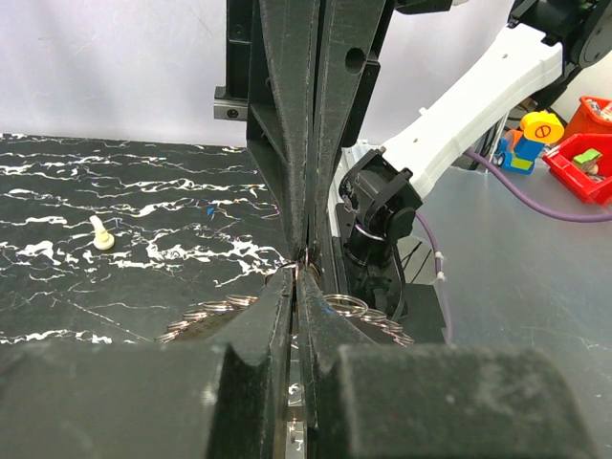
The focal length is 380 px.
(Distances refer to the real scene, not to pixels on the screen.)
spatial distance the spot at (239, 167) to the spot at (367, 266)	28.3 centimetres
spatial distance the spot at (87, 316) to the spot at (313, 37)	40.1 centimetres
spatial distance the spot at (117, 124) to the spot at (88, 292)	36.0 centimetres
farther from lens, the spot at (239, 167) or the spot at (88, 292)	the spot at (239, 167)
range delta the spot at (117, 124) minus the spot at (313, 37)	52.8 centimetres
